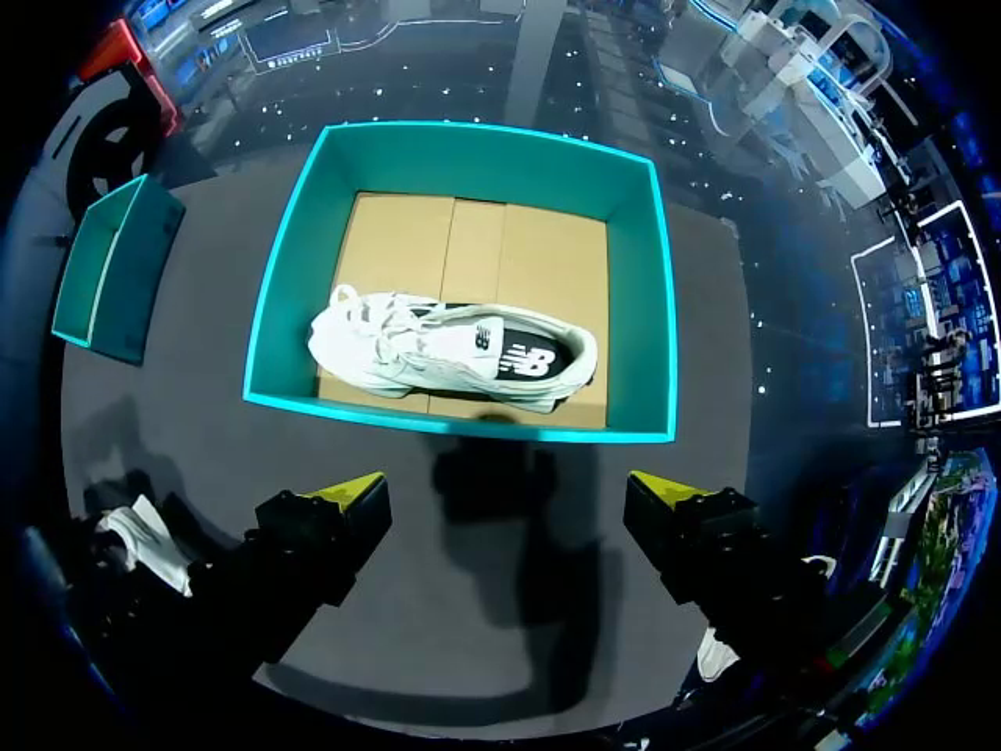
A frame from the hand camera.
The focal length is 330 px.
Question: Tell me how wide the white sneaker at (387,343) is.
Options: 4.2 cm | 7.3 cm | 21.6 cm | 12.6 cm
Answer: 7.3 cm

